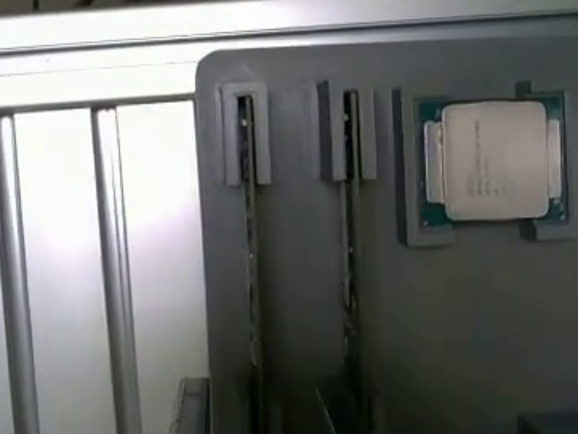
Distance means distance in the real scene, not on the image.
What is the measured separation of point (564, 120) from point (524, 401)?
107 mm

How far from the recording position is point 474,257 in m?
0.249

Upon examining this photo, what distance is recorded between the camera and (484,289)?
251mm

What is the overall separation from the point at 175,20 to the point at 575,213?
0.536ft

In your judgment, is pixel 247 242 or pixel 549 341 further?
pixel 549 341

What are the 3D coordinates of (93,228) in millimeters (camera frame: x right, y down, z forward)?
(-76, 4, 239)

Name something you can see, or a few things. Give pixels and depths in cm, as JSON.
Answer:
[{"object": "dull grey tray", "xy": [468, 332], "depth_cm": 25.2}, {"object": "processor", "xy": [495, 159], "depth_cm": 23.2}, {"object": "ribbed table", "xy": [63, 233], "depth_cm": 23.7}]

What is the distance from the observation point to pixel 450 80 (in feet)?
0.778

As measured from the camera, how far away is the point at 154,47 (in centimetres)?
23.4

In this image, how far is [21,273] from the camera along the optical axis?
0.782 ft

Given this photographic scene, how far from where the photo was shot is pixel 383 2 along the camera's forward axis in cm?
24.3

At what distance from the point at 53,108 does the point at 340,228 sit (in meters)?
0.118

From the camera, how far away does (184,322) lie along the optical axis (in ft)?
0.805

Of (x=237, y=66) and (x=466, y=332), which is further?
(x=466, y=332)

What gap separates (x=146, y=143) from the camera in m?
0.237

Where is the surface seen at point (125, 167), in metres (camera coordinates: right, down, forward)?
(-0.063, -0.019, 0.237)

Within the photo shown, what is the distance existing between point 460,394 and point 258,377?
0.081m
